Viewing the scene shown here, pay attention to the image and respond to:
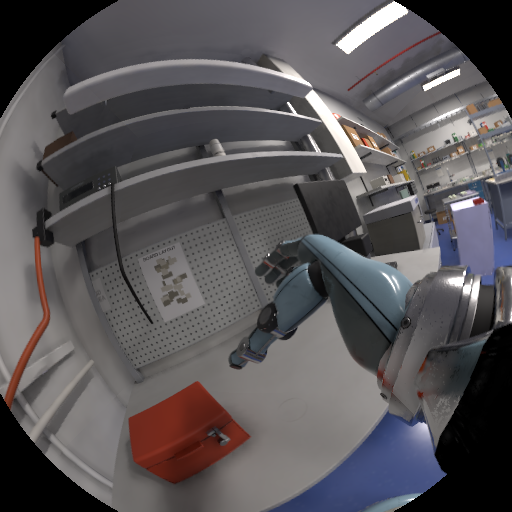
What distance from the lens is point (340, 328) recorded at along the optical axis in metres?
0.067

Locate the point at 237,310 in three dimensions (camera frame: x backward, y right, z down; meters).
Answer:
(-0.780, -0.086, 0.252)

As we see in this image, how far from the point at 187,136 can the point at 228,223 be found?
1.605 ft

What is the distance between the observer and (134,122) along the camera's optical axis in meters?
0.409

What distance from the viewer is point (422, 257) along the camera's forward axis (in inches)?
23.97

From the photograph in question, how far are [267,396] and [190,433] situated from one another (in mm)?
234

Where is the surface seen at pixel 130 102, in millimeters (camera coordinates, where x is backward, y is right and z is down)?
(-493, -666, -815)

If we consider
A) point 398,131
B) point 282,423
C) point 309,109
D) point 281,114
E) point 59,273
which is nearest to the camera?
point 282,423

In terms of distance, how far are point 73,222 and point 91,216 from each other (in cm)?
7.5

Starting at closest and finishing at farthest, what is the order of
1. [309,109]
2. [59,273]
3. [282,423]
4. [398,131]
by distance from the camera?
[282,423]
[59,273]
[309,109]
[398,131]

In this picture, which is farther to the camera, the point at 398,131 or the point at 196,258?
the point at 398,131

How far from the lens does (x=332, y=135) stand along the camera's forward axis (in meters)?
1.005

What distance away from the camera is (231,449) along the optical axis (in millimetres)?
195

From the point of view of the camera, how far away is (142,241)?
66.5 centimetres

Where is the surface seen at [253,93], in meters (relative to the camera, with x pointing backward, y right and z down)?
(-0.824, -0.017, -1.102)

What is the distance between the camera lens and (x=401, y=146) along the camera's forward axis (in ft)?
10.135

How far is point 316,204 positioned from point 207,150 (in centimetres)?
67.7

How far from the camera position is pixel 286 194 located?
3.399 ft

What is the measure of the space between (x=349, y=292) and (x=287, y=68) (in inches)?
84.96

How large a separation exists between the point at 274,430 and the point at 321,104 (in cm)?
198.7

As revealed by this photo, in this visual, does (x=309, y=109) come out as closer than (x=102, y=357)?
No

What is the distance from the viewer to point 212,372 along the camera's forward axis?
53.0 centimetres

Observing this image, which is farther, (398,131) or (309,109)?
(398,131)
